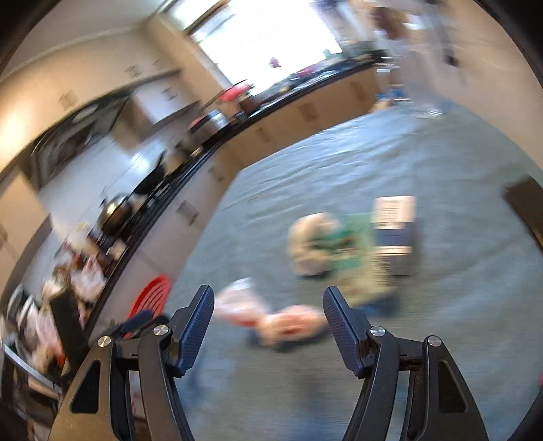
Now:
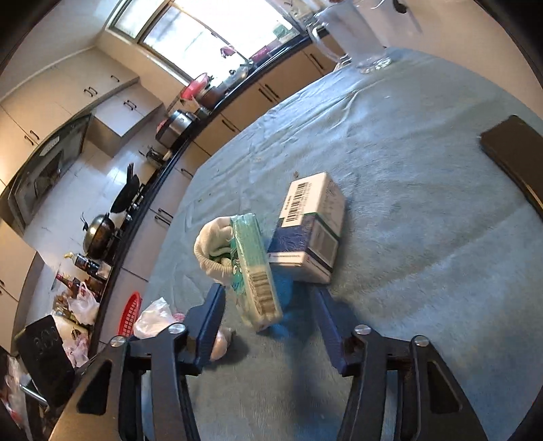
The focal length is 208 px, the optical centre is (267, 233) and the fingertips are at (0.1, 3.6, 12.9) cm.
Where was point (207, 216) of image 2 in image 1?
[266, 215]
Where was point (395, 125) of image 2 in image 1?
[449, 170]
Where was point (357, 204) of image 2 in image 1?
[423, 223]
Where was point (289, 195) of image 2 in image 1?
[374, 209]
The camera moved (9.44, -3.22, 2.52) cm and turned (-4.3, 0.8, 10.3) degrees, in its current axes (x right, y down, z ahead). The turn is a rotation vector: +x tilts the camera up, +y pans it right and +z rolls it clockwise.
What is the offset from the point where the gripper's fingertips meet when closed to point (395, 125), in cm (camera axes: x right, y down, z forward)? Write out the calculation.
Same point in image 1: (449, 170)
Lens distortion: too large to triangulate
Estimated depth: about 16.8 cm
Right of the camera: about 13.6 cm
Down from the camera: about -11.6 cm
From the fingertips = (right, down, depth) - fingertips = (13.6, -11.6, 16.8) - (0.1, 3.6, 12.9) = (13.5, -15.2, 3.9) cm
Between the fingers? no
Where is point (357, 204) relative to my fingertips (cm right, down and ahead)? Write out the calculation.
Same point in image 1: (423, 223)
Lens distortion: too large to triangulate
Estimated depth: about 15.9 cm
Right of the camera: about 7.4 cm
Down from the camera: about -2.4 cm
From the fingertips = (right, down, depth) - fingertips = (7.4, -2.4, 15.9) - (0.1, 3.6, 12.9) = (7.3, -6.0, 3.0) cm
Between the fingers? no
